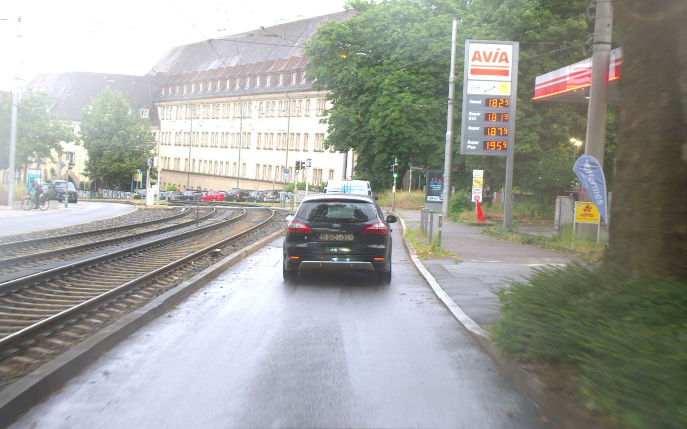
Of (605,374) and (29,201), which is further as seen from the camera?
(29,201)

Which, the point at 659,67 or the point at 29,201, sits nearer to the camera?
the point at 659,67

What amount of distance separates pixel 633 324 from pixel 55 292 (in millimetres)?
11240

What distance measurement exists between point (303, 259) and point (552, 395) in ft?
35.9

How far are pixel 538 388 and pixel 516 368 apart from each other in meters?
1.39

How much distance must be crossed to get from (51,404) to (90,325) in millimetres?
5080

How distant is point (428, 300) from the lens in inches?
675

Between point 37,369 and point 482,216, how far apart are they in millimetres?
43462

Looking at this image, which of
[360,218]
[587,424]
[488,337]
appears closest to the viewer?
[587,424]

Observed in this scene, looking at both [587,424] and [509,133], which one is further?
[509,133]

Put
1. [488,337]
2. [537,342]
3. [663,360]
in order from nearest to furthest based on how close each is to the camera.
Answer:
1. [663,360]
2. [537,342]
3. [488,337]

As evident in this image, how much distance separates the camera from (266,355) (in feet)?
36.6

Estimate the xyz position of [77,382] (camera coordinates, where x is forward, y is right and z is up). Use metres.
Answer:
(9.30, -2.00, -1.30)

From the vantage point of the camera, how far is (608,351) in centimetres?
726

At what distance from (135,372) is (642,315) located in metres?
4.25

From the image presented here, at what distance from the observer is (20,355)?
11000mm

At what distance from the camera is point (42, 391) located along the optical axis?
854 cm

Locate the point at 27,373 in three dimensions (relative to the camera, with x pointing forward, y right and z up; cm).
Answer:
(988, -253, -131)

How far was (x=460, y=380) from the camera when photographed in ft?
31.9

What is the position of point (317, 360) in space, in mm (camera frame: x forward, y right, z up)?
(10921, -210, -1331)

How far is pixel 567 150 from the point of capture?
56.5 metres

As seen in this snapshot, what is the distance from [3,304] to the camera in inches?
601

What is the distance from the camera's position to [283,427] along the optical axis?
7840mm
